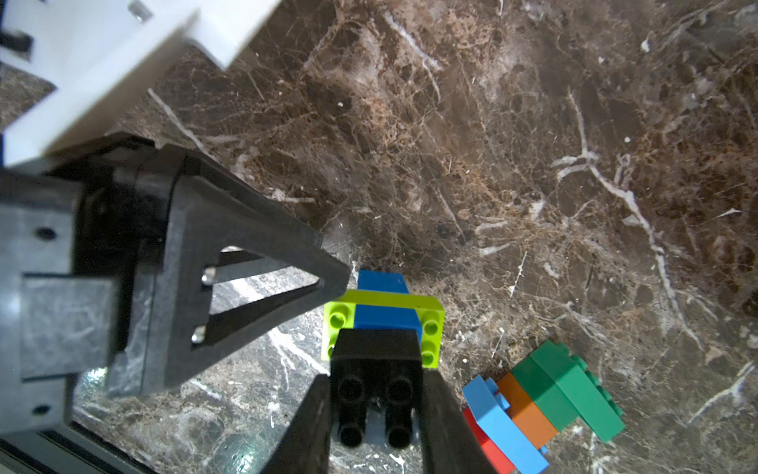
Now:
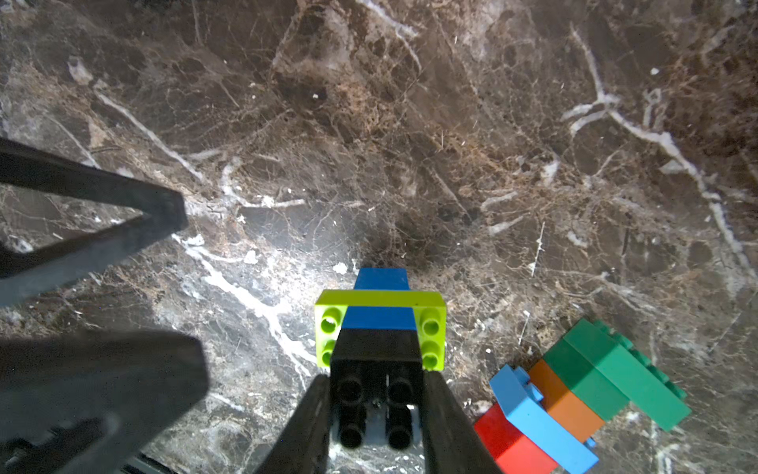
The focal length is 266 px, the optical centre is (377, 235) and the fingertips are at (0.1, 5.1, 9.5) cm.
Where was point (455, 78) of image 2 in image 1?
[468, 113]
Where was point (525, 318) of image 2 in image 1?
[500, 334]
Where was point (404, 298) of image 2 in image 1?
[407, 300]
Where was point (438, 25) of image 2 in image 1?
[460, 64]
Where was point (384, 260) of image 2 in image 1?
[382, 266]
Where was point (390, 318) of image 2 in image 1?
[395, 318]
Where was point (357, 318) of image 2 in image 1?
[364, 316]
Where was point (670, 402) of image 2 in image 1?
[611, 418]
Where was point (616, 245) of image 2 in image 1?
[581, 279]
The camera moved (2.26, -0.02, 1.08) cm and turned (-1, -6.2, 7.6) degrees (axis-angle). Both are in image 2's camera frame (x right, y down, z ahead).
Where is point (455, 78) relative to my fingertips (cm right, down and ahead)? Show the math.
Same point in image 1: (468, 113)
Lens distortion: small
With the camera's turn undone = (468, 113) rotated by (1, 6.2, -7.6) degrees = (484, 89)
Parallax in x = 484 - 455 = 29 px
Pixels from centre = 484 - 377 = 107 px
Depth = (focal length · move right - pixels from centre · move ahead) / parallax = (266 · 2.26 - 107 · 1.08) / 29 = (601.16 - 115.56) / 29 = 485.6 / 29 = 16.7 cm
Right of the camera ≈ 4.9 cm
Down from the camera ≈ -9.2 cm
From the fingertips = (right, down, depth) - fingertips = (4.9, -9.2, 16.7) - (0.1, 5.1, 9.5) = (4.8, -14.3, 7.2) cm
Between the fingers? no
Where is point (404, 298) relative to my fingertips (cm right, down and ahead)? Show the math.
Same point in image 1: (407, 300)
Lens distortion: small
With the camera's turn undone = (407, 300) rotated by (1, 6.2, -7.6) degrees = (445, 290)
Parallax in x = 445 - 404 = 41 px
Pixels from centre = 445 - 377 = 68 px
Depth = (focal length · move right - pixels from centre · move ahead) / parallax = (266 · 2.26 - 68 · 1.08) / 41 = (601.16 - 73.44) / 41 = 527.72 / 41 = 12.9 cm
Right of the camera ≈ 1.3 cm
Down from the camera ≈ 2.9 cm
From the fingertips = (right, down, depth) - fingertips = (1.3, 2.9, 12.9) - (0.1, 5.1, 9.5) = (1.2, -2.2, 3.4) cm
Between the fingers? no
